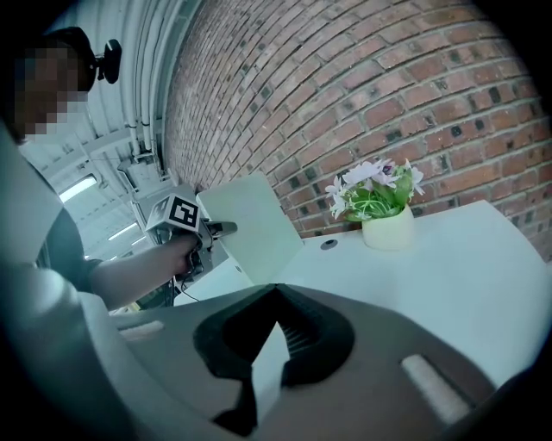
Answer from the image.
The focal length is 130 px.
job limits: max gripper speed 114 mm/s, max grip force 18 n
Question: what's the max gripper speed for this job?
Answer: the max gripper speed is 114 mm/s.

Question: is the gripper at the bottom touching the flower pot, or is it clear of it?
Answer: clear of the pot

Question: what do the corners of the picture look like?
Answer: they're dark and rounded off, like a fisheye lens.

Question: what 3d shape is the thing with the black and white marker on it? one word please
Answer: cube

Question: the depth at the surface at (361, 115)? Reply in plain English.
Answer: The z-distance from the camera to the surface at (361, 115) is 254 millimeters.

Question: Next: the surface at (322, 228) or the spot seen at (251, 226), which is closer to the camera? Reply in plain English.
Answer: Of the two, the surface at (322, 228) and the spot seen at (251, 226), the one nearest the camera is the spot seen at (251, 226).

Question: how far the spot seen at (251, 226) from the surface at (179, 269)
Reply in plain English.
Answer: A string stretched from the spot seen at (251, 226) to the surface at (179, 269) would measure 221 millimeters.

